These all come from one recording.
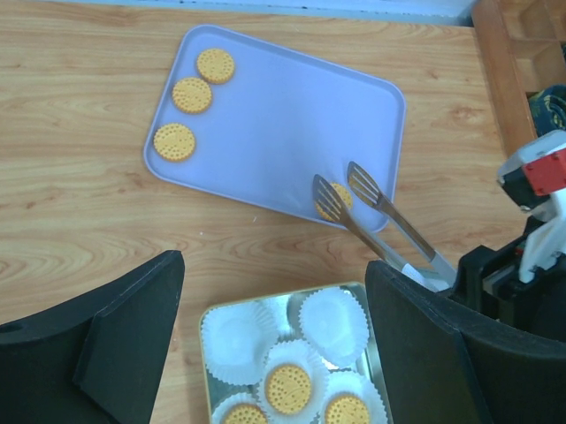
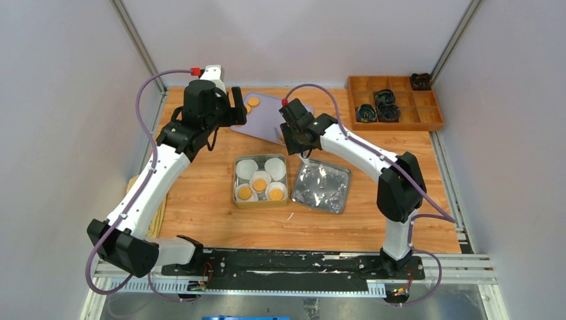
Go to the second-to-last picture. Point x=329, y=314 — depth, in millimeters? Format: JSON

{"value_mm": 424}

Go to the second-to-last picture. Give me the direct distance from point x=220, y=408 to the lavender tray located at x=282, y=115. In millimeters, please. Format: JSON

{"value_mm": 349}

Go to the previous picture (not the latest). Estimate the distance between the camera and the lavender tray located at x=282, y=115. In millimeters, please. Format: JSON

{"value_mm": 494}

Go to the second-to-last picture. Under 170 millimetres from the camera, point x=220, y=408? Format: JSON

{"value": false}

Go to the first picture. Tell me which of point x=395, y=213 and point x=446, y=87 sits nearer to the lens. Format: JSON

{"value": "point x=395, y=213"}

